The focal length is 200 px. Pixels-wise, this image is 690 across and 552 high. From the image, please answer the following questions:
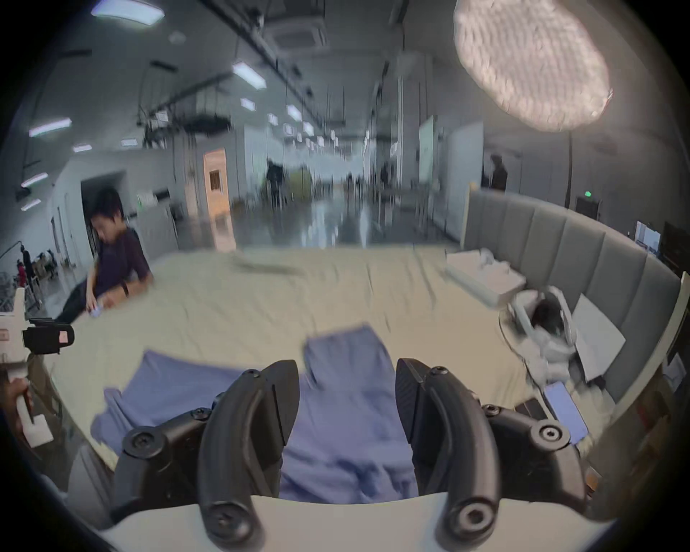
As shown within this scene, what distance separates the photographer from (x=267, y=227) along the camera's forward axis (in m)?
3.944

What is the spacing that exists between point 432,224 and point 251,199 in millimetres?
5707

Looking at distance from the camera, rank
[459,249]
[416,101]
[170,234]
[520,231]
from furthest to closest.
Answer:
[416,101] → [170,234] → [459,249] → [520,231]

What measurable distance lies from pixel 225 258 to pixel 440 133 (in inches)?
177.99

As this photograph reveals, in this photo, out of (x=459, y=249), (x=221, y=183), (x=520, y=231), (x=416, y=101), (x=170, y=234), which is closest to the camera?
(x=520, y=231)

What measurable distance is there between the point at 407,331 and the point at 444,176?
3784 millimetres

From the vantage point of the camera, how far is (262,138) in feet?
18.310

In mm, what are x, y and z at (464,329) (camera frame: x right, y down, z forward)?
(324, 143, 484)

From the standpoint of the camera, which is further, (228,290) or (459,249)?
(459,249)

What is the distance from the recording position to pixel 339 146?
602.8 centimetres

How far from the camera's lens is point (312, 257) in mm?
939

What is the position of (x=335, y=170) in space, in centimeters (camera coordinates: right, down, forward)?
(-30.1, -357.6, 633.7)

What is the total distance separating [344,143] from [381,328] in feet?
23.460

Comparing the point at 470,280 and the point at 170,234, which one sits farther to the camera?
the point at 170,234

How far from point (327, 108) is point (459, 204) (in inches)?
227.82

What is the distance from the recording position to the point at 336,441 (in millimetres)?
254

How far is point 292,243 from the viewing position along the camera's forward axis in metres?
2.933

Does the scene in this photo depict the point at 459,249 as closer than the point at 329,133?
Yes

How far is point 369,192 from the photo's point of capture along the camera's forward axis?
6.483 metres

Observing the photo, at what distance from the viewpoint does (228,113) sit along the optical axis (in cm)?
490.4

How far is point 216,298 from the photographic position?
0.613 meters

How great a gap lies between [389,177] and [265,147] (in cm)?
433.2

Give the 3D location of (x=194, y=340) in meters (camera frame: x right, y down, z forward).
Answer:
(-0.396, 0.169, 0.429)
